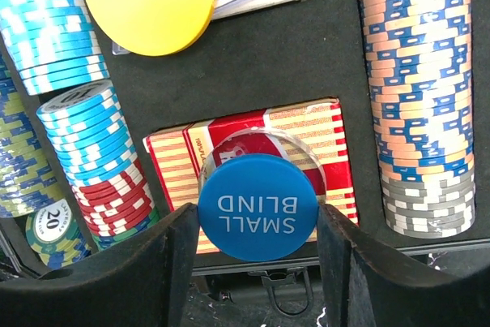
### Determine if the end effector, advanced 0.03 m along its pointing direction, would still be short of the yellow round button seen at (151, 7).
yes

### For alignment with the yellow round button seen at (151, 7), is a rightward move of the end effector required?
no

